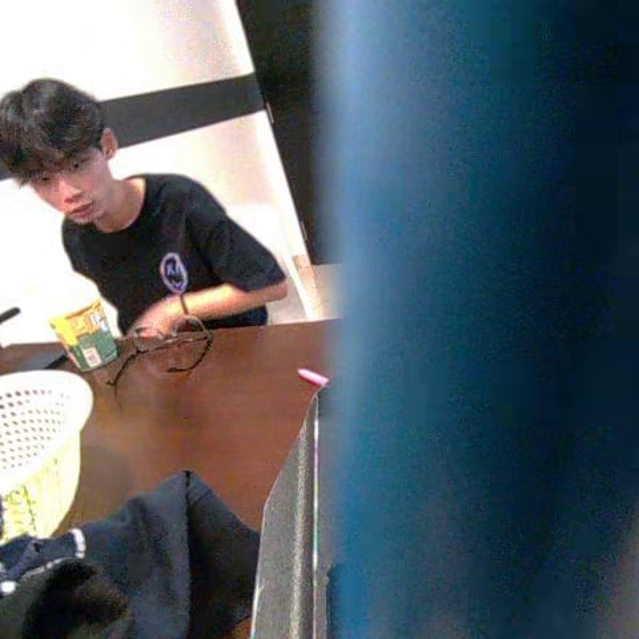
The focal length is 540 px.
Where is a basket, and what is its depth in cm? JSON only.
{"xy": [13, 425], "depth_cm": 65.1}
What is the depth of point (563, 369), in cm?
6.5
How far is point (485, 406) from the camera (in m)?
0.066
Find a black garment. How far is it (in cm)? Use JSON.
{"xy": [181, 246], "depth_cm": 104.5}
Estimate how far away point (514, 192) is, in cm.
6.1
